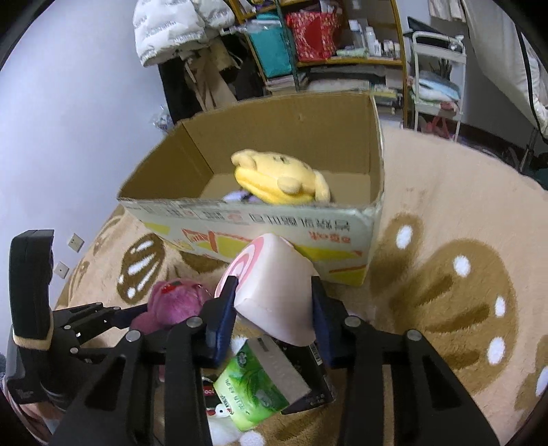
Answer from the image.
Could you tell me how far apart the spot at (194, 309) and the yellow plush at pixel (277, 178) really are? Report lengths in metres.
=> 0.134 m
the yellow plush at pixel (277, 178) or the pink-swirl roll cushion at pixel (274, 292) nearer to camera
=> The pink-swirl roll cushion
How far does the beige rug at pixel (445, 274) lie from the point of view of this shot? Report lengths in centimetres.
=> 14.6 cm
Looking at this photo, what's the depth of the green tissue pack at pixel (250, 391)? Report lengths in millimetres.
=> 107 mm
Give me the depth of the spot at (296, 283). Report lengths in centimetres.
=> 10.7 cm
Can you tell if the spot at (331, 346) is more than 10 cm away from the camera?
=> No
